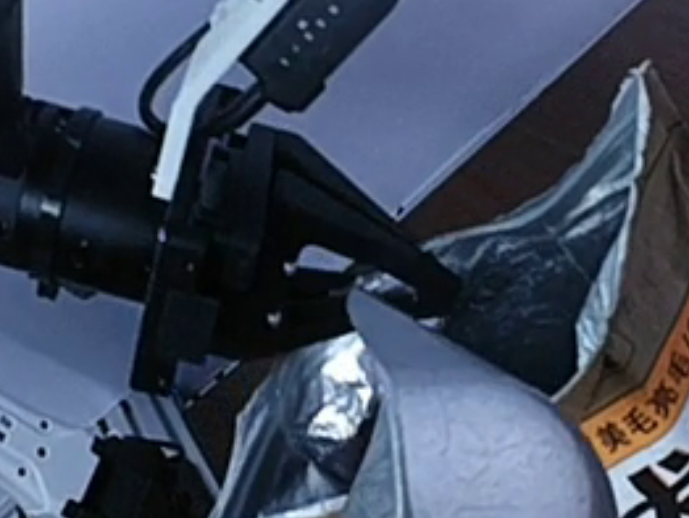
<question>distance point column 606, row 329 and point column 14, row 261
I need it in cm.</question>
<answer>Somewhere around 18.4 cm.</answer>
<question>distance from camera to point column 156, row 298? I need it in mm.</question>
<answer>The depth is 248 mm.</answer>
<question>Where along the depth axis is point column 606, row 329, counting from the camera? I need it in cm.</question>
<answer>The depth is 26.2 cm.</answer>
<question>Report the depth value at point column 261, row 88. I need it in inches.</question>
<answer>About 9.8 in from the camera.</answer>
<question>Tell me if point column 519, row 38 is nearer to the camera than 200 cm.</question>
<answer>Yes</answer>
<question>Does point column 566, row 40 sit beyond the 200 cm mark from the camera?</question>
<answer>No</answer>
